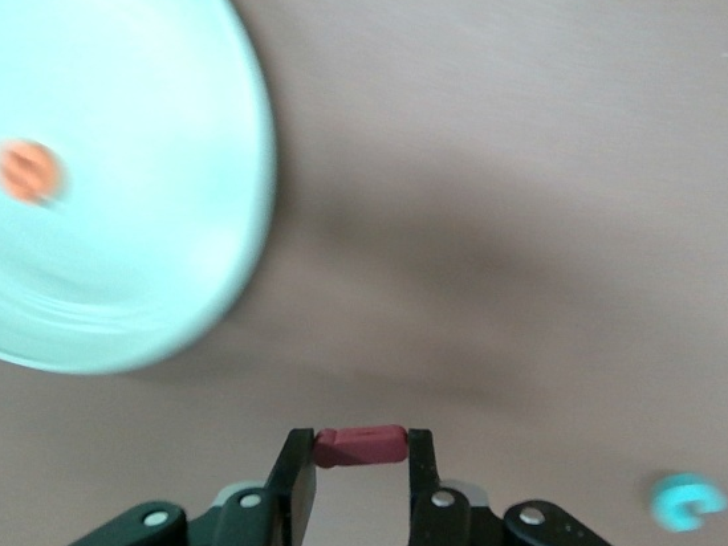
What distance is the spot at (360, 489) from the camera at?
25.5cm.
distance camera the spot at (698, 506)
22.4cm.
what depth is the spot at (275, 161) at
21.4cm.
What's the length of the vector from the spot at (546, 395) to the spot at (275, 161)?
15.5cm.
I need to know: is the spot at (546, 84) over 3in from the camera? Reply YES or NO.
YES.
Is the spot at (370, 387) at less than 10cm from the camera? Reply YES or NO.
NO.
